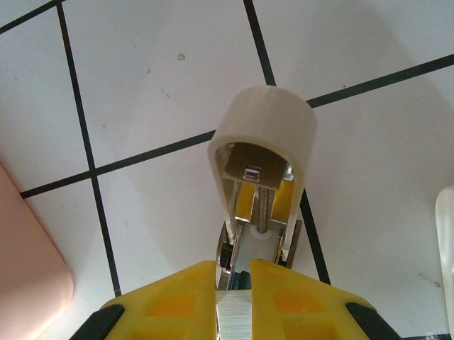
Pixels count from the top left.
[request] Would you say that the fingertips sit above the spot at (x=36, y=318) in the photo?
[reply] yes
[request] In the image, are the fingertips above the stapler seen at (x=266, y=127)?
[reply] no
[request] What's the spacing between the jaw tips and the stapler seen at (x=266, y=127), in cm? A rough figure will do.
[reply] 6cm
